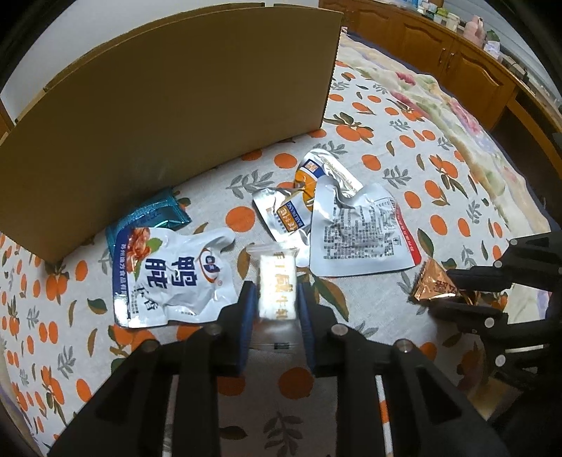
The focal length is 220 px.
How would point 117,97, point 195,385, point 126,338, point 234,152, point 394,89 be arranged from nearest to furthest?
point 195,385 → point 117,97 → point 126,338 → point 234,152 → point 394,89

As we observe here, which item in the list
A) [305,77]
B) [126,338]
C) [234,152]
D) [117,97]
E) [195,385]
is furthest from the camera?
[234,152]

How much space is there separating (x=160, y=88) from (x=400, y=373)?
6.71 inches

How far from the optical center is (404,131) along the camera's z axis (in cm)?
21.5

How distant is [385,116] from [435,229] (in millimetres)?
166

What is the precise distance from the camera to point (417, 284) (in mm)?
132

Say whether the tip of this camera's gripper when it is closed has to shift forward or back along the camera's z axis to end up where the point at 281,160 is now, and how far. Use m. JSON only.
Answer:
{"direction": "forward", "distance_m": 0.048}

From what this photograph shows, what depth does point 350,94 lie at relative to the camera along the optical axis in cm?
24.6

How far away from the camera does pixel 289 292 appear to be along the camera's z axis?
116mm

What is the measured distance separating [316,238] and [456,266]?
0.438 ft

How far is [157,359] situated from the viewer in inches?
2.29

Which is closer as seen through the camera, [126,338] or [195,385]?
[195,385]

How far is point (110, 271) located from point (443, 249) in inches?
10.79

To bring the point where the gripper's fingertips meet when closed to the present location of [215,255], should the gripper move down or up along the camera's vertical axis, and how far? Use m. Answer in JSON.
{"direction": "up", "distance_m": 0.021}

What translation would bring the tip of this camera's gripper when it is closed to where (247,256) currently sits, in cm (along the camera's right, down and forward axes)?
(-2.0, -2.0, 0.9)

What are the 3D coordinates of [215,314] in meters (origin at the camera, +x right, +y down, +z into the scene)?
(-0.037, 0.048, 0.118)

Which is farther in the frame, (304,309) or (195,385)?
(304,309)

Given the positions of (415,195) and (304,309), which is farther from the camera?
(415,195)

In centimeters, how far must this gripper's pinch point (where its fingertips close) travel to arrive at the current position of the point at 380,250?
7.1

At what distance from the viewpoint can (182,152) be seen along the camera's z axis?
13.7 centimetres

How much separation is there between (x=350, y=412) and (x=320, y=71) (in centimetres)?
19.9

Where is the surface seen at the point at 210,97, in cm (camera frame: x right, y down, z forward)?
(-4.3, -8.6, 11.2)

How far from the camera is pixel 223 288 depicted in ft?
0.410

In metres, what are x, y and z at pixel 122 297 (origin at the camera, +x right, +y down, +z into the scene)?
(-0.103, 0.042, 0.110)

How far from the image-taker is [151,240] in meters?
0.124

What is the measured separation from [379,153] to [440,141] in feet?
0.427

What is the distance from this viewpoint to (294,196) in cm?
14.2
